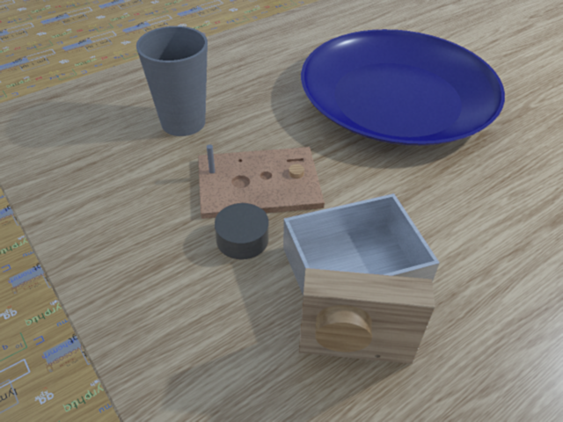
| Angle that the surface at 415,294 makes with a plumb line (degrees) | 90° |
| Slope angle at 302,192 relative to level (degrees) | 0° |
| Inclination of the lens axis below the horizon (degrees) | 47° |
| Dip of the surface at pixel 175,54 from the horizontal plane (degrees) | 84° |
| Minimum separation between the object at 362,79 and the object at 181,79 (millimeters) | 117 millimetres |
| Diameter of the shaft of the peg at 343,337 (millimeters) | 41 millimetres |
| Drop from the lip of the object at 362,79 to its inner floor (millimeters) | 27 millimetres |
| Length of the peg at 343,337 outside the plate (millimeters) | 15 millimetres |
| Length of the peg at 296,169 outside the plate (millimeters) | 7 millimetres |
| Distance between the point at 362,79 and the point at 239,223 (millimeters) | 314 millimetres |
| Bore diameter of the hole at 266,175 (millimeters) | 13 millimetres |
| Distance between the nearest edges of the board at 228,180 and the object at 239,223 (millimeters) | 6 millimetres |
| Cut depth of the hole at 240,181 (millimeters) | 5 millimetres |
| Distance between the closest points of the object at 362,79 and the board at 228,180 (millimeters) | 39 millimetres |
